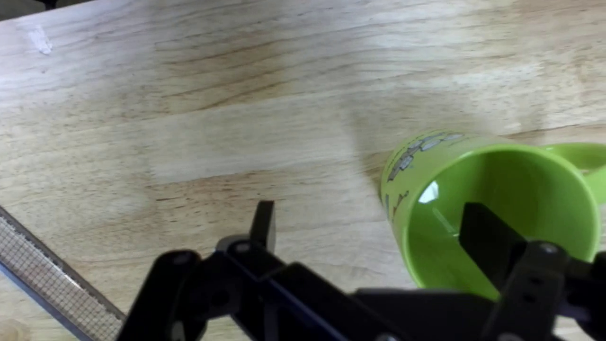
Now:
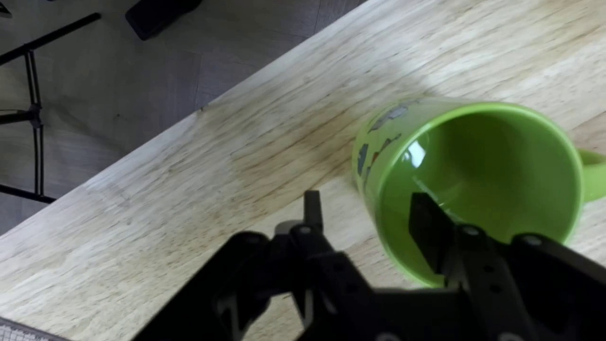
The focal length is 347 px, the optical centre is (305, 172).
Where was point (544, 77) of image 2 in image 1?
[453, 82]
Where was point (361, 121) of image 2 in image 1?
[280, 59]
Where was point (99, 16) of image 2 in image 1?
out of view
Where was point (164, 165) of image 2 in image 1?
[93, 30]
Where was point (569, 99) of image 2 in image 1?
[469, 111]
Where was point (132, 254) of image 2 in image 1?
[37, 102]
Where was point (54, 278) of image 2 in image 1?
out of view
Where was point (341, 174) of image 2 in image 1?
[247, 101]
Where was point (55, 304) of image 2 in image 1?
out of view
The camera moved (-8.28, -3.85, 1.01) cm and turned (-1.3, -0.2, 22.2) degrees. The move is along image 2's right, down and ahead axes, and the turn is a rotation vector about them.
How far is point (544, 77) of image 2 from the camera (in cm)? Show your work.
Same point in image 1: (453, 82)
Lens distortion: small
With the camera's turn undone = (453, 82) rotated by (1.3, 0.2, -22.2) degrees = (409, 24)
Parallax in x = 409 - 544 = -135 px
Pixels from centre = 409 - 305 = 104 px
Depth = (focal length × move right - pixels from centre × move ahead) / parallax = (347 × (-8.28) - 104 × 1.01) / (-135) = (-2873.16 - 105.04) / (-135) = -2978.2 / (-135) = 22.1 cm
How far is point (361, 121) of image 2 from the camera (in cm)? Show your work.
Same point in image 1: (280, 59)
Lens distortion: small
With the camera's turn undone = (280, 59) rotated by (1.3, 0.2, -22.2) degrees = (238, 68)
Parallax in x = 238 - 361 = -123 px
Pixels from centre = 238 - 305 = -67 px
Depth = (focal length × move right - pixels from centre × move ahead) / parallax = (347 × (-8.28) - (-67) × 1.01) / (-123) = (-2873.16 - (-67.67)) / (-123) = -2805.49 / (-123) = 22.8 cm
